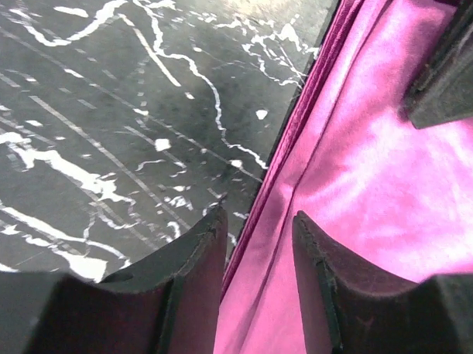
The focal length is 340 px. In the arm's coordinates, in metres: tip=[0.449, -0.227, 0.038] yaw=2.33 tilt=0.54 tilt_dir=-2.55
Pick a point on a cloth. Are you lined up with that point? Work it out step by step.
Cloth: pixel (464, 195)
Where the gripper would land: (254, 194)
Error right in the picture ≈ 0.112 m
Error up in the picture ≈ -0.004 m
Picture right, in the arm's axes = (cos(yaw), sin(yaw)) = (cos(2.33), sin(2.33)) = (-0.688, 0.725)
Picture up, in the arm's axes = (-sin(yaw), cos(yaw)) = (-0.725, -0.688)
Move = error right · picture right + error up · picture up = 0.112 · (-0.688, 0.725) + (-0.004) · (-0.725, -0.688) = (-0.074, 0.084) m
Goal = tip + move = (0.449, -0.227) + (-0.074, 0.084) = (0.375, -0.143) m
Length of the move = √((-0.074)² + 0.084²) = 0.112 m
Lined up (within 0.02 m)? 0.112 ≥ 0.02, so no
